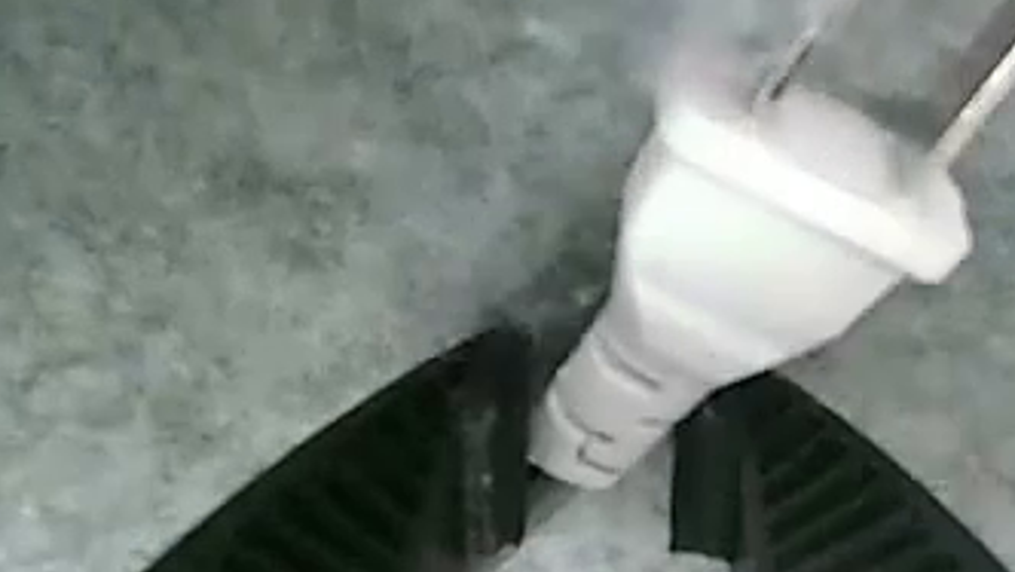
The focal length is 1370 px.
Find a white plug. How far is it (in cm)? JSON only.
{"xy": [778, 209], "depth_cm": 8.9}
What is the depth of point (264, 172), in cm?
10.7
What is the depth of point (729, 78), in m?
0.099
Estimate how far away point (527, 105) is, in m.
0.103
